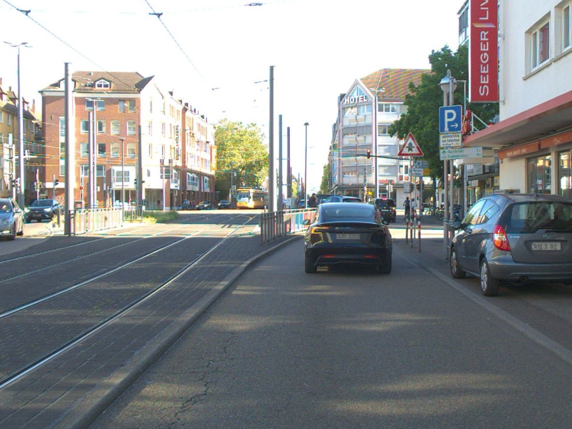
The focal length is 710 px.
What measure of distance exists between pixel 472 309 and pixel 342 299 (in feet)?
6.57

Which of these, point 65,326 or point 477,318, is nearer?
point 65,326

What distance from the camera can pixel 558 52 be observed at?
1988 centimetres

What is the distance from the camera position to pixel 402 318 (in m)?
9.30

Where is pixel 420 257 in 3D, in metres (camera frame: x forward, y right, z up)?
(18.35, 3.48, -1.08)

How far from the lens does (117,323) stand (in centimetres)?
875

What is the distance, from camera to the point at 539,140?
20.1 m

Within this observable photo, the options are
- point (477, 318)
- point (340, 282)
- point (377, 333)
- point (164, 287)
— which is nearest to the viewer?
point (377, 333)

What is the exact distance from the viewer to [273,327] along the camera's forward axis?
875 cm

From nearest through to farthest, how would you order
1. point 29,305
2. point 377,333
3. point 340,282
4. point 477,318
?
point 377,333 < point 477,318 < point 29,305 < point 340,282

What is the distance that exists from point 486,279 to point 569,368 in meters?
4.95

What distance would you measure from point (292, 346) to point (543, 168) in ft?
52.6

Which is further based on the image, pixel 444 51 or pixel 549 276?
pixel 444 51

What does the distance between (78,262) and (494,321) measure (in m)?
11.2

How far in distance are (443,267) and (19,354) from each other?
1067 centimetres

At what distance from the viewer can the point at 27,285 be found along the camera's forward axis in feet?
41.4

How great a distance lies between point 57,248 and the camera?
22.5 meters

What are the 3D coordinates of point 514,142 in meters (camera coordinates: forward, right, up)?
(24.08, 7.87, 2.36)

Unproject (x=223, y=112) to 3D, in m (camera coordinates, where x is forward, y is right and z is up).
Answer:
(36.03, -3.12, 4.87)

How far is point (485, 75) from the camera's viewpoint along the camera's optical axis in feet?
83.4

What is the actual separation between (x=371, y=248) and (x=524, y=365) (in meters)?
7.53

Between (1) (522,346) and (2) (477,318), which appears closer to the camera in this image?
(1) (522,346)

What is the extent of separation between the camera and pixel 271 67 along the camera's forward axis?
2874 centimetres
